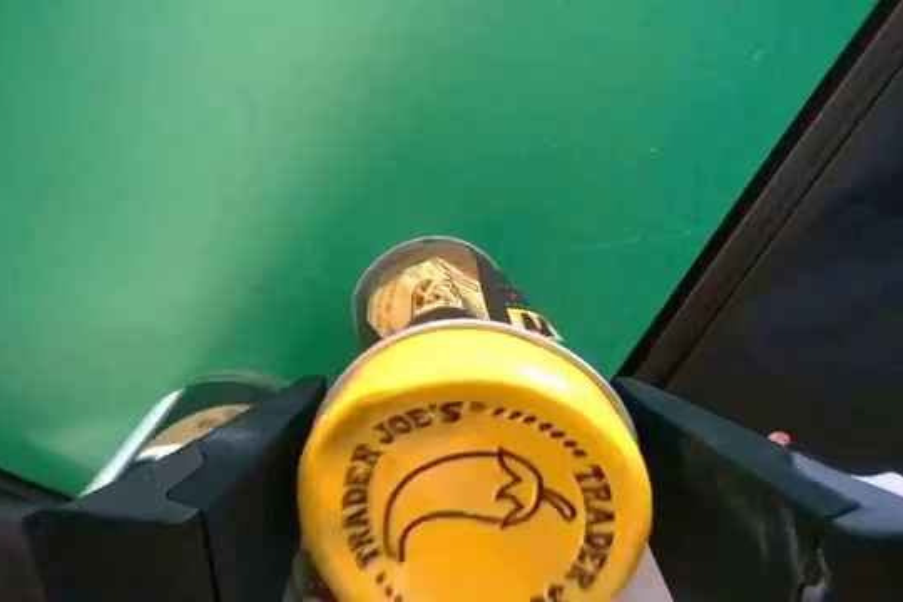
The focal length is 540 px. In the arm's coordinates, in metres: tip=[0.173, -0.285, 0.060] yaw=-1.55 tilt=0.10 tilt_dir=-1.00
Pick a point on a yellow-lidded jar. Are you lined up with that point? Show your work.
Yellow-lidded jar: pixel (472, 402)
Going straight down, the gripper lands at: (451, 401)
Offset right in the picture ≈ -0.004 m
Offset up in the picture ≈ 0.019 m
Picture right, in the arm's axes = (cos(yaw), sin(yaw)) = (cos(-1.55), sin(-1.55)) = (0.021, -1.000)
Picture up, in the arm's axes = (-sin(yaw), cos(yaw)) = (1.000, 0.021)
Move = offset right × picture right + offset up × picture up = -0.004 × (0.021, -1.000) + 0.019 × (1.000, 0.021) = (0.019, 0.004) m
New position = tip + move = (0.173, -0.285) + (0.019, 0.004) = (0.192, -0.281) m
Distance to move = √(0.019² + 0.004²) = 0.019 m
Lined up (within 0.02 m)? 0.019 < 0.02, so yes
